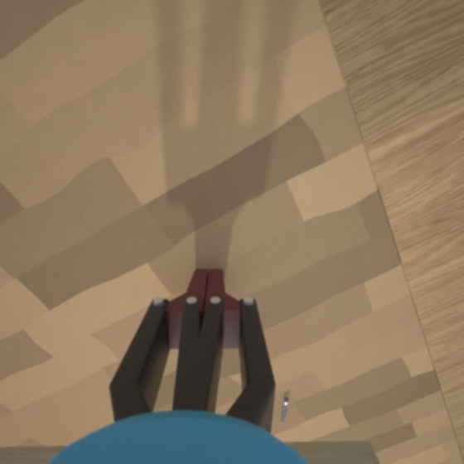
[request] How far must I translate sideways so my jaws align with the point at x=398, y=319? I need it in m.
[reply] right 0.130 meters
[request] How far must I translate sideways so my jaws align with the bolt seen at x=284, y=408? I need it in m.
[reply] right 0.055 meters
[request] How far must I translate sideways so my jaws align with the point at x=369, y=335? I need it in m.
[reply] right 0.112 meters
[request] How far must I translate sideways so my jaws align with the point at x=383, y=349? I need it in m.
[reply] right 0.125 meters
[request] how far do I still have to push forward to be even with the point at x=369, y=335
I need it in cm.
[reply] 0.8 centimeters
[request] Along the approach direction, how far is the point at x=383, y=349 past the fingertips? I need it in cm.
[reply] 0.9 centimeters
